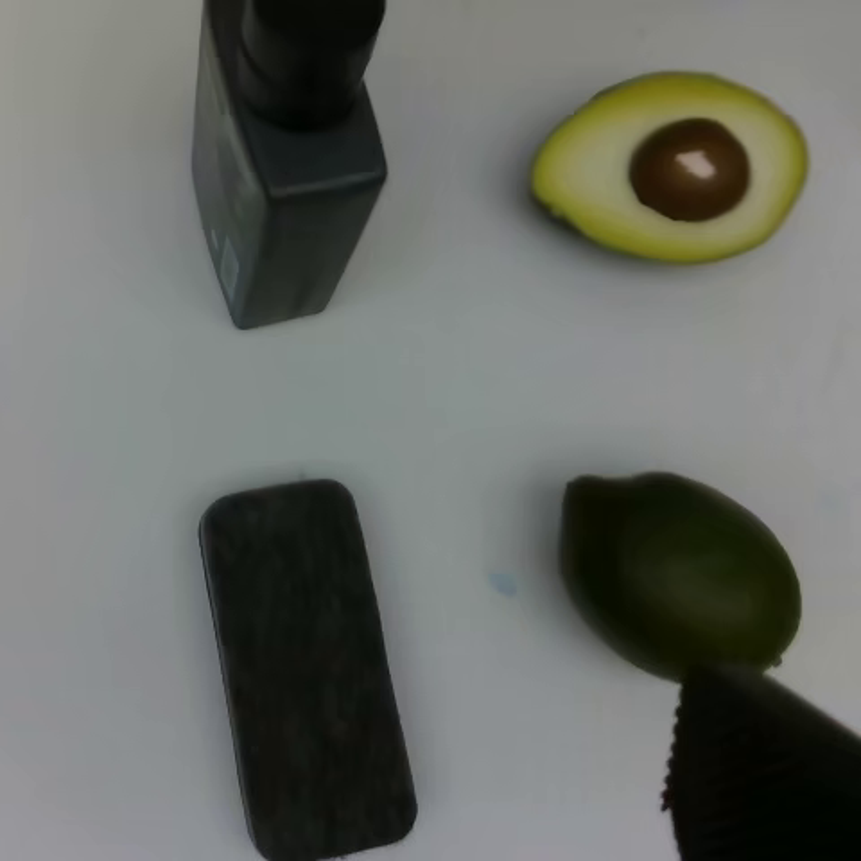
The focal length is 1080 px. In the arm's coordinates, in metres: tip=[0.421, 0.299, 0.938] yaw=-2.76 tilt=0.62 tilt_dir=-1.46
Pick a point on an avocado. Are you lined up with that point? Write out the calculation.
Avocado: pixel (682, 571)
Spot straight below the gripper: (170, 671)
Gap right in the image ≈ 0.145 m
Gap up in the image ≈ 0.027 m
Image right, in the arm's axes = (cos(yaw), sin(yaw)) = (cos(-2.76), sin(-2.76)) = (-0.928, -0.372)
Image up, in the arm's axes = (-sin(yaw), cos(yaw)) = (0.372, -0.928)
Move = gap right * image right + gap up * image up = 0.145 * (-0.928, -0.372) + 0.027 * (0.372, -0.928) = (-0.125, -0.079) m
Target = tip + move = (0.421, 0.299) + (-0.125, -0.079) = (0.296, 0.220) m
Distance to move = sqrt((-0.125)^2 + (-0.079)^2) = 0.148 m
Lined up (within 0.02 m)? 0.148 >= 0.02, so no
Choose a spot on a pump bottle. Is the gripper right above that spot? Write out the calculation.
Pump bottle: pixel (282, 182)
Spot straight below the gripper: (170, 671)
Gap right in the image ≈ 0.018 m
Gap up in the image ≈ 0.119 m
Image right, in the arm's axes = (cos(yaw), sin(yaw)) = (cos(-2.76), sin(-2.76)) = (-0.928, -0.372)
Image up, in the arm's axes = (-sin(yaw), cos(yaw)) = (0.372, -0.928)
Move = gap right * image right + gap up * image up = 0.018 * (-0.928, -0.372) + 0.119 * (0.372, -0.928) = (0.028, -0.117) m
Target = tip + move = (0.421, 0.299) + (0.028, -0.117) = (0.449, 0.182) m
Distance to move = sqrt(0.028^2 + (-0.117)^2) = 0.120 m
Lined up (within 0.02 m)? 0.120 >= 0.02, so no
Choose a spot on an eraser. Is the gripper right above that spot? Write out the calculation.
Eraser: pixel (305, 664)
Spot straight below the gripper: (170, 671)
Gap right in the image ≈ 0.040 m
Gap up in the image ≈ 0.001 m
Image right, in the arm's axes = (cos(yaw), sin(yaw)) = (cos(-2.76), sin(-2.76)) = (-0.928, -0.372)
Image up, in the arm's axes = (-sin(yaw), cos(yaw)) = (0.372, -0.928)
Move = gap right * image right + gap up * image up = 0.040 * (-0.928, -0.372) + 0.001 * (0.372, -0.928) = (-0.037, -0.016) m
Target = tip + move = (0.421, 0.299) + (-0.037, -0.016) = (0.384, 0.283) m
Distance to move = sqrt((-0.037)^2 + (-0.016)^2) = 0.040 m
Lined up (within 0.02 m)? 0.040 >= 0.02, so no
